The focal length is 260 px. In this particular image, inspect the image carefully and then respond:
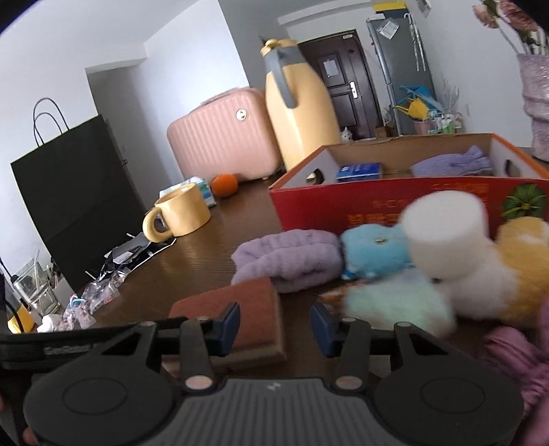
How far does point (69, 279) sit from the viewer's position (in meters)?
0.414

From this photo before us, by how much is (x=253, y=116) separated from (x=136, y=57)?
3.456 metres

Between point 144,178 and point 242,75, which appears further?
point 144,178

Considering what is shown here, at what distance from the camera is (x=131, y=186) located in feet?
1.739

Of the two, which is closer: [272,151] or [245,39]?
[272,151]

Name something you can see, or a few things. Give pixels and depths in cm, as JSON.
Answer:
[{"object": "red box", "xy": [377, 202], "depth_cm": 24.0}]

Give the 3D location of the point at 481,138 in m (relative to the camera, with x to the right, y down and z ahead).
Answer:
(0.351, -0.183, 0.298)

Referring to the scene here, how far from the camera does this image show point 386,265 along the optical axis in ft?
0.609

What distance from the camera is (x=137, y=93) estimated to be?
2.915m

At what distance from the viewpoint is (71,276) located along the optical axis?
1.371ft

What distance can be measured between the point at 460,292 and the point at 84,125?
2.261 feet

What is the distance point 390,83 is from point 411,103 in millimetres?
436

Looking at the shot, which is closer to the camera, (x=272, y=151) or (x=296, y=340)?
(x=296, y=340)

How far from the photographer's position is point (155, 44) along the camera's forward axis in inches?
92.80

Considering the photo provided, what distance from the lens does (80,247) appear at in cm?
43.6

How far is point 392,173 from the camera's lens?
0.414m

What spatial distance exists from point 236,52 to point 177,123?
2406 mm

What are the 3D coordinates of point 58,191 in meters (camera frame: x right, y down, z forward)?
(-0.456, -0.115, 0.385)
